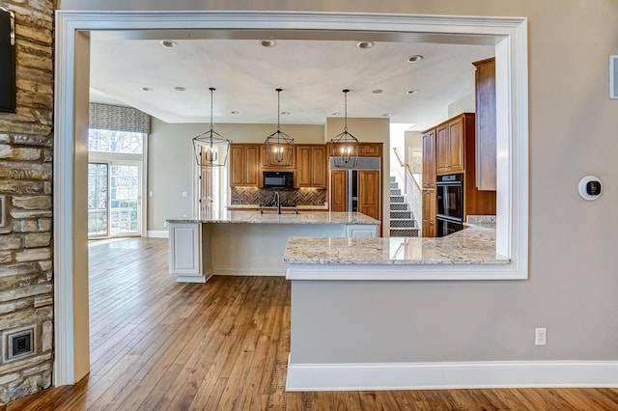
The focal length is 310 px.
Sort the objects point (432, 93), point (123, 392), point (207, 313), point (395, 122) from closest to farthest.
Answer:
point (123, 392) → point (207, 313) → point (432, 93) → point (395, 122)

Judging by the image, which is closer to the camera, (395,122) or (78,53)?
(78,53)

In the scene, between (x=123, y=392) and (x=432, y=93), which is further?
(x=432, y=93)

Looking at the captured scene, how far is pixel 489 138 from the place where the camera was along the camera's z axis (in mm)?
2652

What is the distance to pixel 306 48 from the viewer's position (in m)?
3.54

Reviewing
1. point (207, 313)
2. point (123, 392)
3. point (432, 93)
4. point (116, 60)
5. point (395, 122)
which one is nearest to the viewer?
point (123, 392)

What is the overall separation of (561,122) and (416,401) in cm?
193

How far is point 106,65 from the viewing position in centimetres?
415

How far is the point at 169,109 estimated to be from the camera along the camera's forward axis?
6.56 m

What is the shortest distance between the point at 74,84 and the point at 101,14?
1.53 ft

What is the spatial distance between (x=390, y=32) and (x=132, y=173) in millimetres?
7960

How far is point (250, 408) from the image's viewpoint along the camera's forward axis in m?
1.74

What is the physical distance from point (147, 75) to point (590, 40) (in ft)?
16.4

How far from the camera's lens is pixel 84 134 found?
204 cm

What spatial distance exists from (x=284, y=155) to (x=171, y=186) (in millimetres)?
3137

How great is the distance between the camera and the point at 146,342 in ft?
8.36

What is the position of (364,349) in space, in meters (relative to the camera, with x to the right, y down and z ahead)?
(0.35, 0.91, 1.92)

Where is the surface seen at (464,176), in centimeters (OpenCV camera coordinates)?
(187, -35, 367)

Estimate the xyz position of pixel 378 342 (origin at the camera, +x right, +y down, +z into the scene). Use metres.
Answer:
(0.43, 0.86, 1.91)

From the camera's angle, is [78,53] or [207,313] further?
[207,313]

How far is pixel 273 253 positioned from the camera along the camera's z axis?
4.50 metres

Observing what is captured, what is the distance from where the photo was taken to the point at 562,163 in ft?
6.31

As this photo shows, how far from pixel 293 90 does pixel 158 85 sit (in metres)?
2.19
